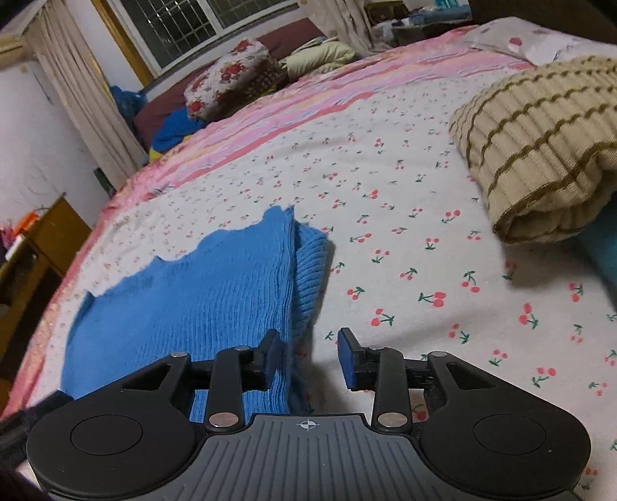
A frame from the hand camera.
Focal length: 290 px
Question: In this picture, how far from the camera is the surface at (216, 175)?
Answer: The surface at (216, 175) appears at a camera distance of 54.7 cm.

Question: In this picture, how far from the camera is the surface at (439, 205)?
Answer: The distance between the camera and the surface at (439, 205) comes out to 23.8 cm.

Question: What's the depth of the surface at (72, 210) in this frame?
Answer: The camera is separated from the surface at (72, 210) by 119.3 cm.

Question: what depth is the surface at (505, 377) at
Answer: Looking through the camera, the surface at (505, 377) is about 13.1 cm away.

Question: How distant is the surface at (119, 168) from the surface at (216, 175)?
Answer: The distance from the surface at (216, 175) to the surface at (119, 168) is 200.6 cm.

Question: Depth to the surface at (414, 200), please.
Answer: In this image, the depth of the surface at (414, 200) is roughly 26.0 cm.

